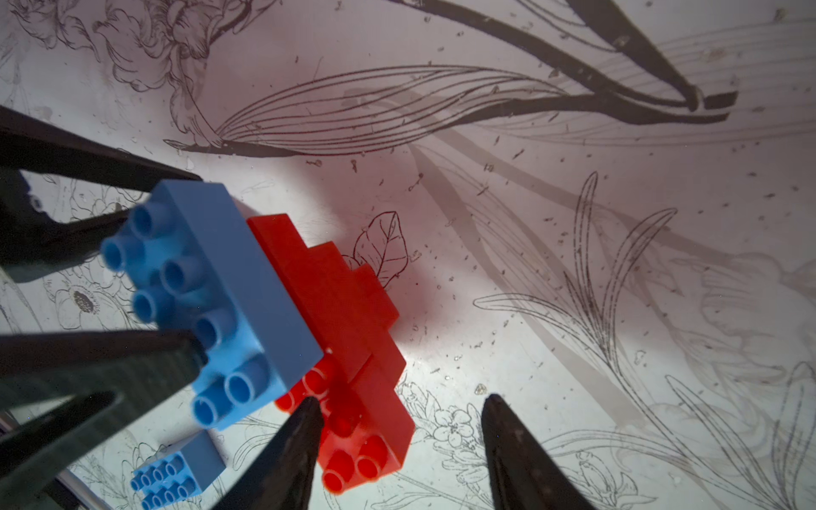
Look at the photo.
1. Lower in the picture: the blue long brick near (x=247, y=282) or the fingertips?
the fingertips
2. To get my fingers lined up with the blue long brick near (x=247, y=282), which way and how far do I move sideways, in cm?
left 4.6 cm
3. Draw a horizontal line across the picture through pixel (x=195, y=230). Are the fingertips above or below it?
below
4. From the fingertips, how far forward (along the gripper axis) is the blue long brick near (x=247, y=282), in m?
approx. 0.008 m
